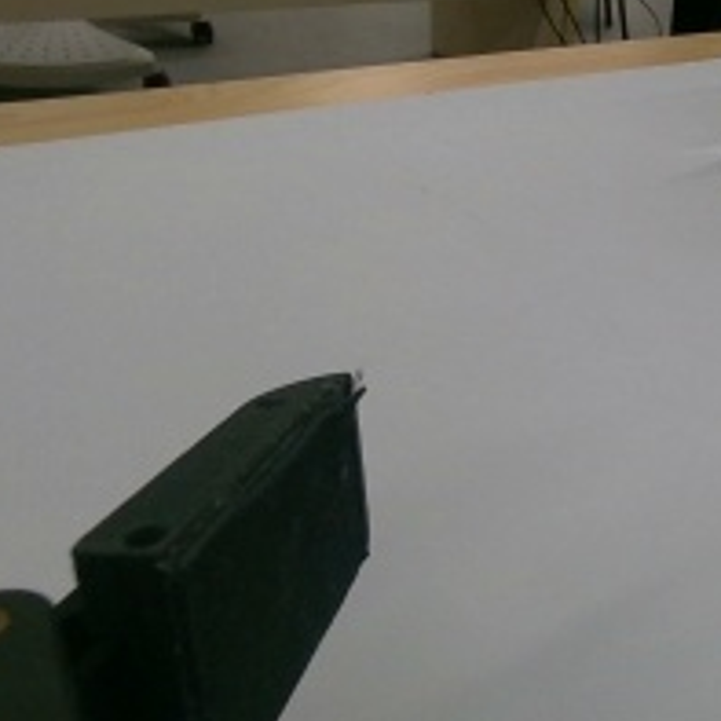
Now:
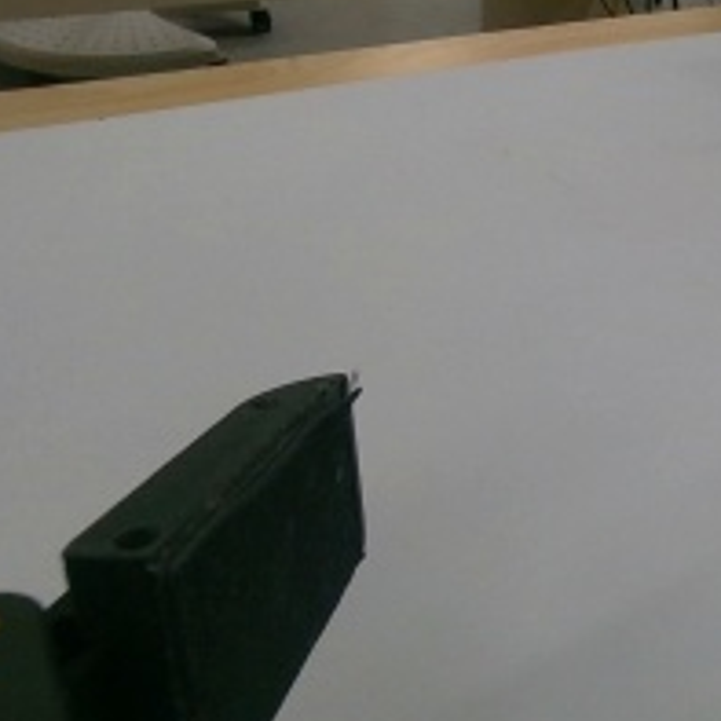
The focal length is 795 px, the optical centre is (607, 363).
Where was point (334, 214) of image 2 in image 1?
[244, 250]
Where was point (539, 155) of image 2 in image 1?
[463, 190]
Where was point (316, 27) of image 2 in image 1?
[261, 41]
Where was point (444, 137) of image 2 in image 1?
[366, 170]
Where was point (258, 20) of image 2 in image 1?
[199, 31]
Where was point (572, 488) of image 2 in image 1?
[473, 544]
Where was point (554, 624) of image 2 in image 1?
[445, 692]
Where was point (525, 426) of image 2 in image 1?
[428, 478]
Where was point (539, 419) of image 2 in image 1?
[444, 470]
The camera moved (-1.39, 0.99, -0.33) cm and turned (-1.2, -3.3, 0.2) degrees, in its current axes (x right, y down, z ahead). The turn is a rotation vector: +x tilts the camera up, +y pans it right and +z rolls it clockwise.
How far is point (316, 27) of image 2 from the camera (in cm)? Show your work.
Same point in image 1: (261, 41)
Lens distortion: small
Without the rotation = (261, 41) rotated by (1.2, 3.3, -0.2) degrees = (310, 30)
Disparity in x = 310 - 316 = -6 px, too small to triangulate
Depth: about 200.7 cm
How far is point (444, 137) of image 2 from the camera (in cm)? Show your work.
Same point in image 1: (366, 170)
Lens distortion: small
Without the rotation = (366, 170) rotated by (1.2, 3.3, -0.2) degrees = (413, 156)
Disparity in x = 413 - 444 = -31 px
Pixels from centre = 413 - 607 = -194 px
Depth = (focal length * move right - pixels from centre * move ahead) / disparity = (795 * (-1.39) - (-194) * (-0.33)) / (-31) = (-1105.05 - 64.02) / (-31) = -1169.07 / (-31) = 37.7 cm
